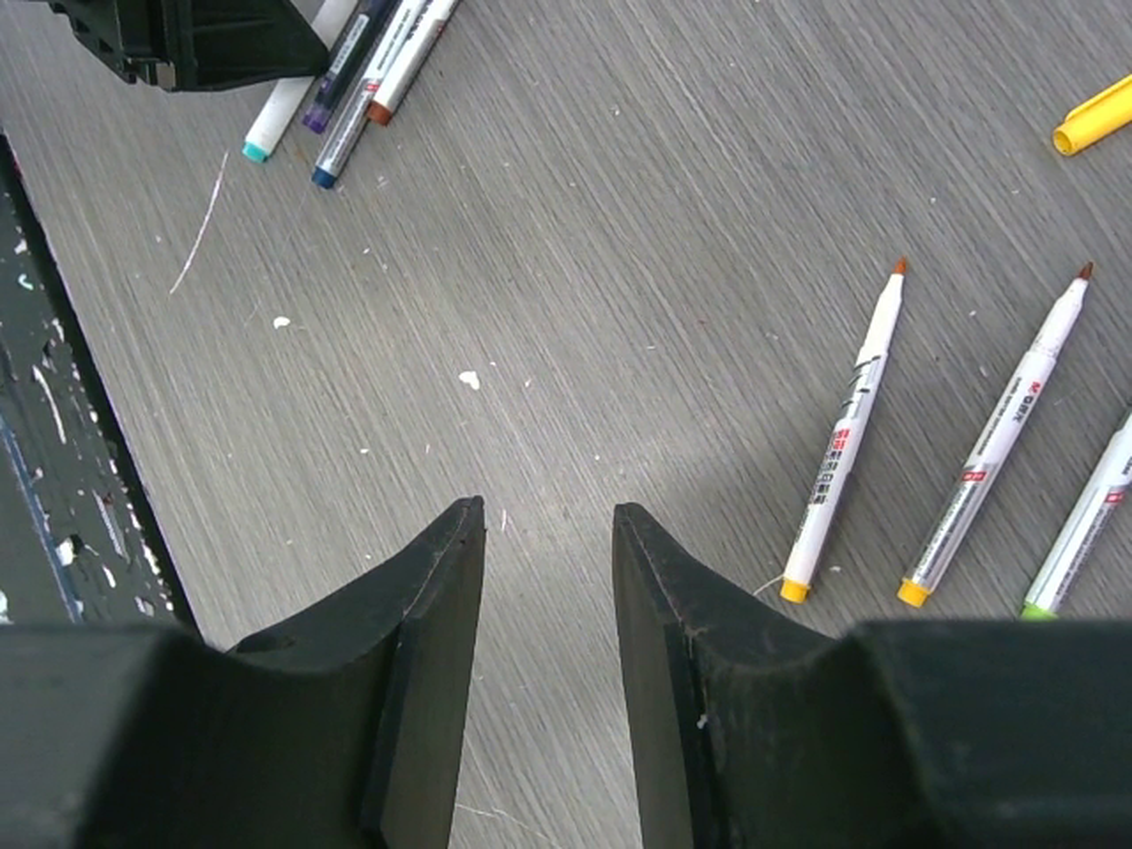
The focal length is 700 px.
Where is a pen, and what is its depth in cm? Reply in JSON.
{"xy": [1028, 381], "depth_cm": 24.2}
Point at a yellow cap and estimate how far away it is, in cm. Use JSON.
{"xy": [796, 591], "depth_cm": 26.1}
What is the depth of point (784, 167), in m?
0.275
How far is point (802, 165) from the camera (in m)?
0.273
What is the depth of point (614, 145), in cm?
29.6
